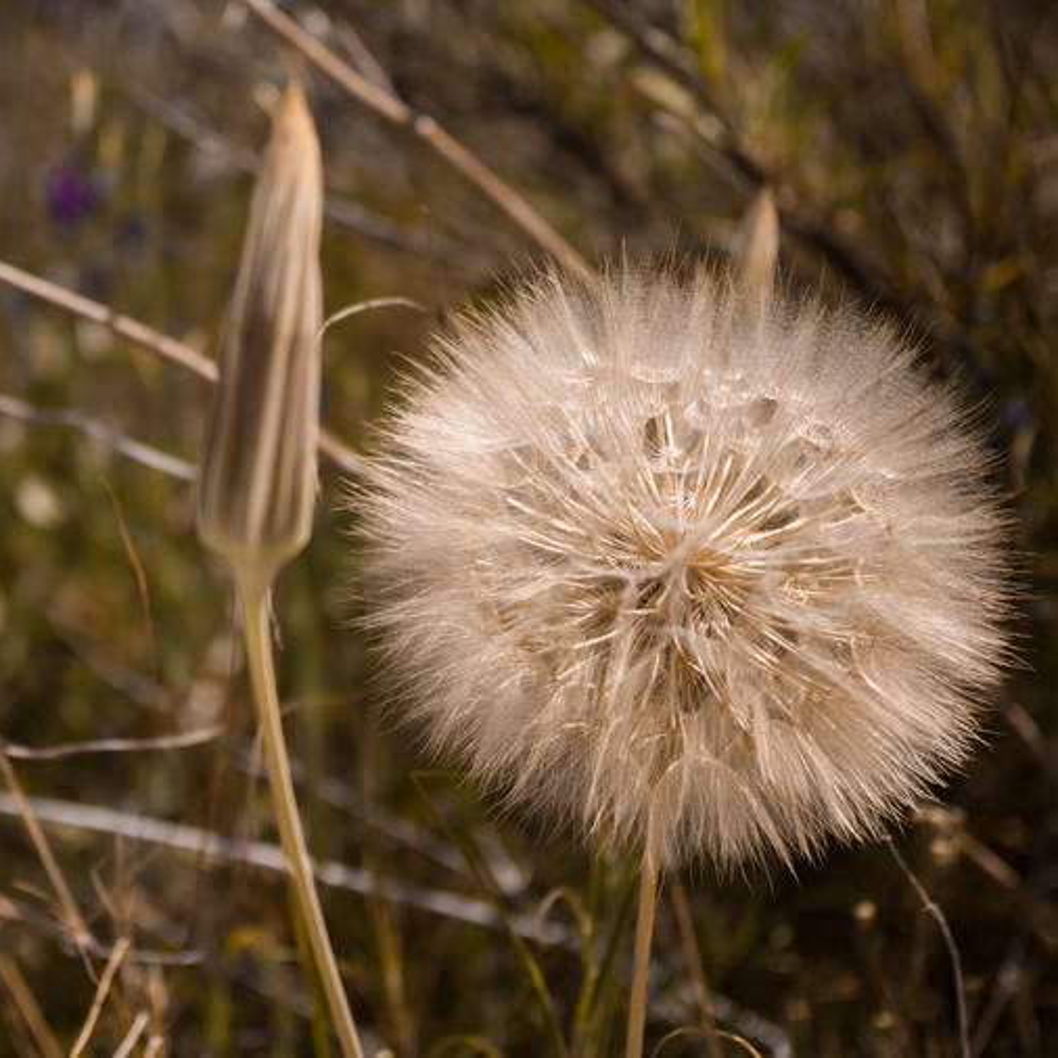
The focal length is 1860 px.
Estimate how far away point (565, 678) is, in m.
0.202
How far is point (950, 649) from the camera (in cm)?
19.9
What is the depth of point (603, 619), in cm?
20.8
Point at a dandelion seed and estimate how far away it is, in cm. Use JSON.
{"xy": [686, 567], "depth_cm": 20.6}
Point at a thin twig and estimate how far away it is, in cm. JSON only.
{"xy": [26, 814], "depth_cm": 22.5}
